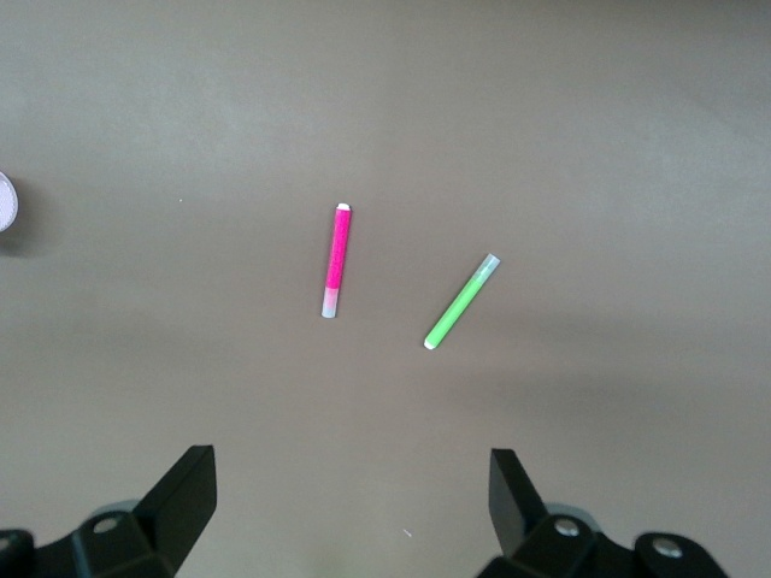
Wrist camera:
Question: Fingertips to the green pen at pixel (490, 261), what's the distance? Tell me briefly.
Answer: 16in in a straight line.

